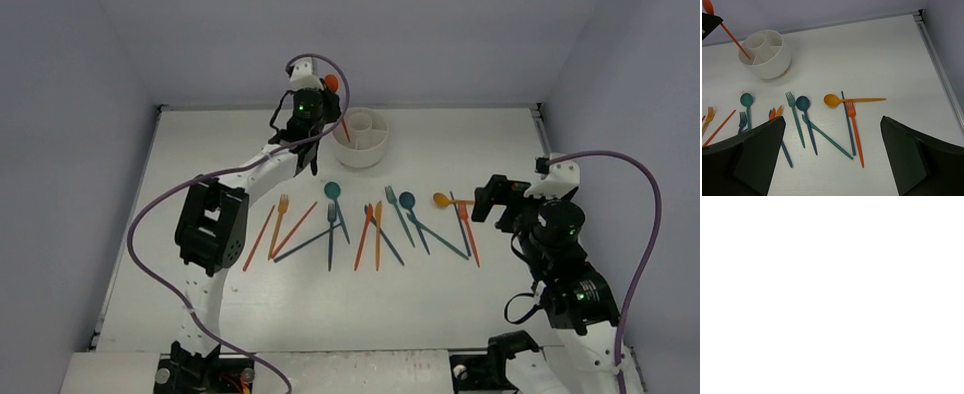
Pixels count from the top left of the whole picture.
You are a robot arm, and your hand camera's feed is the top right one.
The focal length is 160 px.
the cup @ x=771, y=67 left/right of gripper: Left
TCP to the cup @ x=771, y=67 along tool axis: 11.9 in
